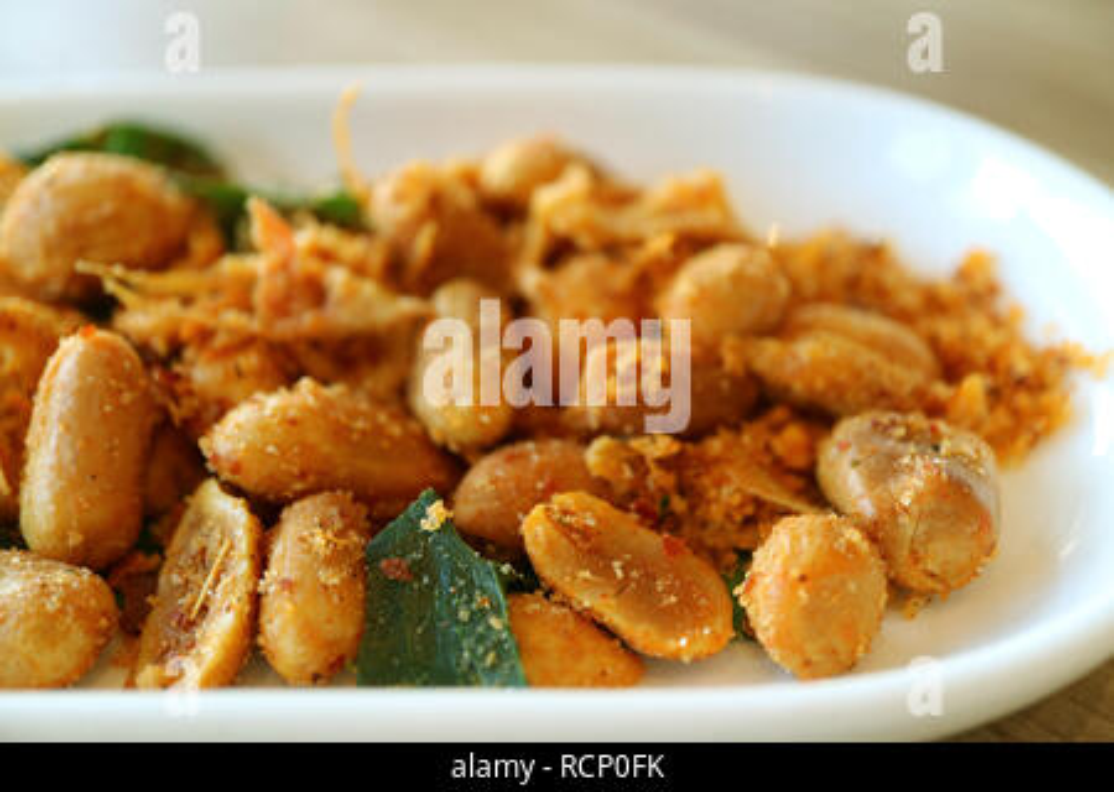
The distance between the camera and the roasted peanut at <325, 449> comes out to 4.3 inches.
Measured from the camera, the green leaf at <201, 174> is 5.5 inches away.
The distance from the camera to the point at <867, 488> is 4.2 inches.
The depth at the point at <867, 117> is 5.4 inches.
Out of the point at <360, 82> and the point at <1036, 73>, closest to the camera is the point at <360, 82>.
